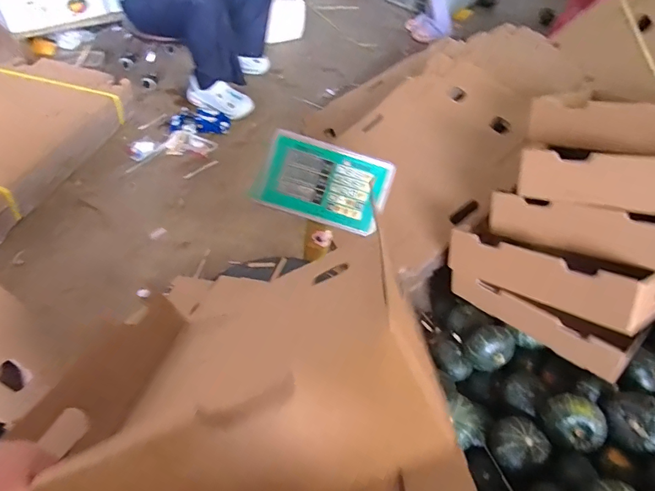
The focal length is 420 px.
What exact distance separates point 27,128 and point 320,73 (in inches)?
43.45

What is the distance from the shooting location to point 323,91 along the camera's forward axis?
1742 millimetres

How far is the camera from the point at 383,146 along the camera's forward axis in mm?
1210

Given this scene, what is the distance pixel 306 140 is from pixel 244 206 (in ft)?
1.659

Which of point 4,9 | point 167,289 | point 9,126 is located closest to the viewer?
point 167,289

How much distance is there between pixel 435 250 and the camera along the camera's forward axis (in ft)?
3.270

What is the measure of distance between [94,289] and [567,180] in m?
1.041

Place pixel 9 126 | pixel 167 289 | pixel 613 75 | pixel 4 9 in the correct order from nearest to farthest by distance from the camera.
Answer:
pixel 167 289, pixel 613 75, pixel 9 126, pixel 4 9

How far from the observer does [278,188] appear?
82.6 cm

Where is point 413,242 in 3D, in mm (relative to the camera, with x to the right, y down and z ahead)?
(211, -7, 1026)

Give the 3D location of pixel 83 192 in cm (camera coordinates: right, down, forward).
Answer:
(-71.8, -15.7, 123.2)

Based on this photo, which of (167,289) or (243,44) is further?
(243,44)

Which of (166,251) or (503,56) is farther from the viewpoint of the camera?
(503,56)

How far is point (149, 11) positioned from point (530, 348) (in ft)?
4.948

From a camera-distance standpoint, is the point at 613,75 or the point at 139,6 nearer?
the point at 613,75

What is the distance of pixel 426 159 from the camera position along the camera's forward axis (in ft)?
3.739

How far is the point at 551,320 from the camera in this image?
2.610ft

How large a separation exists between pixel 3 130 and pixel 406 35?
1874mm

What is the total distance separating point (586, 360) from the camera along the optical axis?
0.795m

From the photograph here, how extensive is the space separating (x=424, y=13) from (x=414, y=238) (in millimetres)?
1705

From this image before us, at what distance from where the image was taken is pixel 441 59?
1.231 m

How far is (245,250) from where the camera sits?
118.1 cm

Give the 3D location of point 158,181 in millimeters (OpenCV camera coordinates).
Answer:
(-513, -195, 1273)
